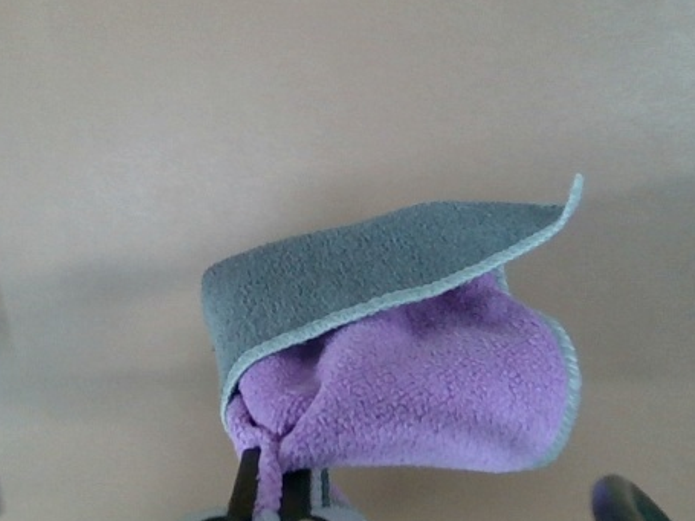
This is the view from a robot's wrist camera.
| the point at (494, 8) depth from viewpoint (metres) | 0.403 |
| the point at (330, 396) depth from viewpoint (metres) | 0.145 |
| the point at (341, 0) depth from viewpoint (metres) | 0.431 |
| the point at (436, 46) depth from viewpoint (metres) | 0.417 |
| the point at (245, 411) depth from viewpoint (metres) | 0.154 |
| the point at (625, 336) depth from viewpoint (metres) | 0.413 |
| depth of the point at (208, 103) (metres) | 0.474 |
